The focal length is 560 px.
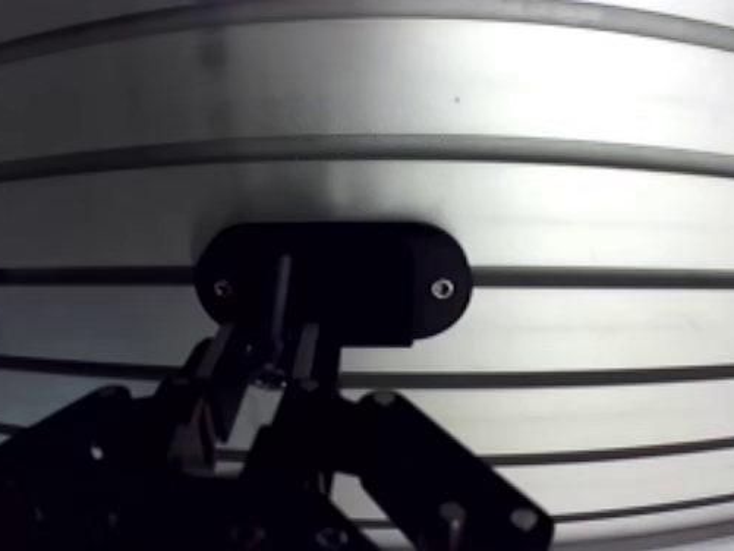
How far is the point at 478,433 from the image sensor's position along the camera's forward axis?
0.249m

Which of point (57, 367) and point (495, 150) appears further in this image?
point (57, 367)

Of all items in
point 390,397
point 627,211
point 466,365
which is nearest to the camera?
point 390,397

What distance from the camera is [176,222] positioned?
0.207m

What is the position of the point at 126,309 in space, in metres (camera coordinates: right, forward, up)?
(-0.104, 0.227, -0.014)

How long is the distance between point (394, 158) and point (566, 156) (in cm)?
6.3

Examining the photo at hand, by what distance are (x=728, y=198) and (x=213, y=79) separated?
202 millimetres

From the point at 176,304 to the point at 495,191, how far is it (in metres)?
0.135

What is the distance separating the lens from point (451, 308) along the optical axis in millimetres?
205

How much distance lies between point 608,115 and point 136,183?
176 mm

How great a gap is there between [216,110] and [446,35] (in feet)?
0.272

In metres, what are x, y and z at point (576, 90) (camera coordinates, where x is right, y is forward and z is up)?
(0.072, 0.177, 0.064)

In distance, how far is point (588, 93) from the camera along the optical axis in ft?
0.582

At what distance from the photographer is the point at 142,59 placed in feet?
0.587

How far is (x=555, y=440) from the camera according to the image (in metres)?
0.249

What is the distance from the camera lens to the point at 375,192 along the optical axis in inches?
7.84

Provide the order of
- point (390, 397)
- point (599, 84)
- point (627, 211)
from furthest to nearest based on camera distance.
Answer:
point (627, 211) > point (599, 84) > point (390, 397)

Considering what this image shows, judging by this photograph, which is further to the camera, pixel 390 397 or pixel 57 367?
pixel 57 367

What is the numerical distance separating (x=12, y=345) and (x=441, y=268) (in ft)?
0.697

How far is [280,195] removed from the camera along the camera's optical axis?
201mm

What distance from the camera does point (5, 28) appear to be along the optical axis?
6.75 inches

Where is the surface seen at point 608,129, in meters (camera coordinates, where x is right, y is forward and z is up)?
(0.086, 0.182, 0.052)

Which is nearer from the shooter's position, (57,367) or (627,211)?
(627,211)
